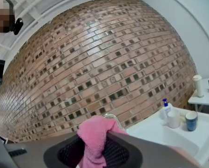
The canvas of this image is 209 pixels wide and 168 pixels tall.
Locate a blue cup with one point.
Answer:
(192, 121)

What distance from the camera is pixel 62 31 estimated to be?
2.126ft

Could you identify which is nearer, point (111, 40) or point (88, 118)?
point (88, 118)

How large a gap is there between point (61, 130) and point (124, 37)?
1.076 meters

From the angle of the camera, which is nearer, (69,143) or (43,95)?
(69,143)

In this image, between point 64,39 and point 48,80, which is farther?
point 64,39

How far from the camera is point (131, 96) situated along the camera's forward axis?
1.820ft

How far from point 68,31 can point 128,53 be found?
0.677 meters

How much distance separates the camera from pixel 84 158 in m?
0.066

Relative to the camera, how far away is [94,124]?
3.28 inches

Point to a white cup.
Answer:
(173, 119)

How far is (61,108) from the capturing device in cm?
53.0

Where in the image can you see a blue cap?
(165, 101)

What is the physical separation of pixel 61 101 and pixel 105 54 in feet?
1.878

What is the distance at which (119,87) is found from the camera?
0.563 m

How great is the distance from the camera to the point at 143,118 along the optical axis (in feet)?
1.739

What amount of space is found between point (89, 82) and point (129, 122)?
0.478 meters

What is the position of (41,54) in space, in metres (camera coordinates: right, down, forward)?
(-0.707, -0.376, 0.608)

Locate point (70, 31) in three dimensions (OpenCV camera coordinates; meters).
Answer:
(-0.357, -0.599, 0.646)

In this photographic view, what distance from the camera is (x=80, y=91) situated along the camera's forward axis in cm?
55.4
